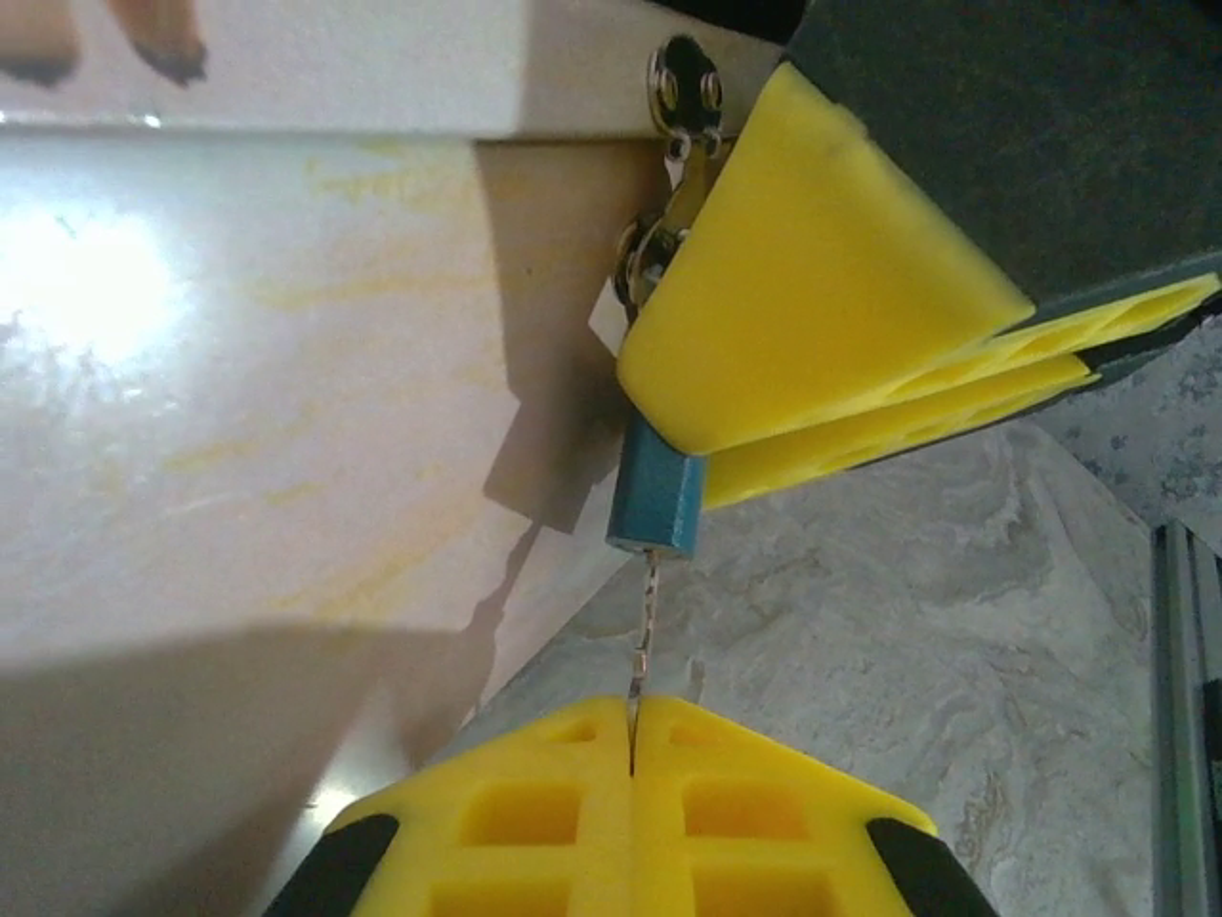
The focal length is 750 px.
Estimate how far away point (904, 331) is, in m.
0.069
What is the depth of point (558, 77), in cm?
6.7
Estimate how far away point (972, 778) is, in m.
0.291
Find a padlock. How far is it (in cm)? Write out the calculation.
Pixel: (655, 491)
Opposite edges: (648, 551), (668, 445)
Size in the image = √((668 - 648)² + (551 - 445)²) = 108 px
Physical size ≈ 1.2 cm
Distance from the camera = focal length · physical size / size in the image = 750 · 1.2 / 108 = 8.3 cm
